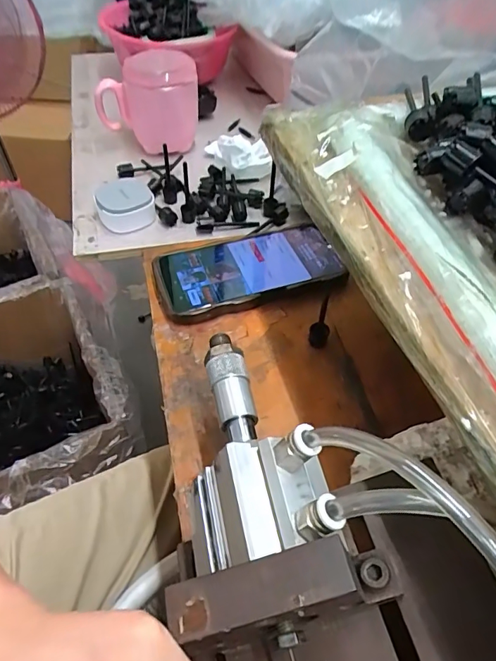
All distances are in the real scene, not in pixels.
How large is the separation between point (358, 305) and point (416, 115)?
0.15 metres

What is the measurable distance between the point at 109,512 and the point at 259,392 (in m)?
0.21

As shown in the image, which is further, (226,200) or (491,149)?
(226,200)

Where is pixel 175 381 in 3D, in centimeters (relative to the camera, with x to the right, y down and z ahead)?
(-5.4, 3.8, 34.4)

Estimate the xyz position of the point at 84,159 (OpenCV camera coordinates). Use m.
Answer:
(-0.198, -0.207, 0.557)

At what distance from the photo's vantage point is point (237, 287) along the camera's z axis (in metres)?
0.39

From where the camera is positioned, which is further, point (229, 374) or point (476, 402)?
point (229, 374)

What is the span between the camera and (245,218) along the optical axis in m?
0.47

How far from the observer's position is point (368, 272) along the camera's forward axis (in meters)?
0.23

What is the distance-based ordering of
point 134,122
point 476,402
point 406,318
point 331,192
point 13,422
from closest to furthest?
point 476,402 < point 406,318 < point 331,192 < point 134,122 < point 13,422

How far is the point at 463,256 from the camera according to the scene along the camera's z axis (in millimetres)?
213

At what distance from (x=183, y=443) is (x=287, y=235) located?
22.1 centimetres

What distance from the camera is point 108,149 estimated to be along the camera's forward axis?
56.2cm

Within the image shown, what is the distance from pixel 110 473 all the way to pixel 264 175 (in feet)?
1.16

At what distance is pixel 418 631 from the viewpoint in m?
0.20

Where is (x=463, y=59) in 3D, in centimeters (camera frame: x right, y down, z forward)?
(16.2, -20.4, 34.6)

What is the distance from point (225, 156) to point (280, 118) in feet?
0.61

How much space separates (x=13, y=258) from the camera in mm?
990

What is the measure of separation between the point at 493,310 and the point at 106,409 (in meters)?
0.55

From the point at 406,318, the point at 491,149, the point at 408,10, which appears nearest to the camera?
the point at 406,318

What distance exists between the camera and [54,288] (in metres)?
0.76

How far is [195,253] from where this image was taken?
0.41 meters

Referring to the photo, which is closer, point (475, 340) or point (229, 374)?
point (475, 340)
